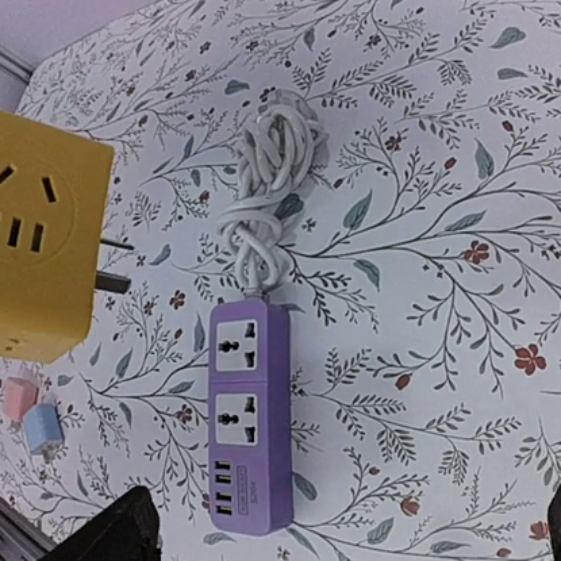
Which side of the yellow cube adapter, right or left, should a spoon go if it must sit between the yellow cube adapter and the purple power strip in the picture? right
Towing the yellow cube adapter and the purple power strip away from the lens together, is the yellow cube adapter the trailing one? yes
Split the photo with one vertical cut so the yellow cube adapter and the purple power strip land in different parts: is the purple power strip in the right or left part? right
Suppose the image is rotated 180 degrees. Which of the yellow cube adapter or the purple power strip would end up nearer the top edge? the purple power strip
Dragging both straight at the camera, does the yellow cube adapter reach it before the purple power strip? yes
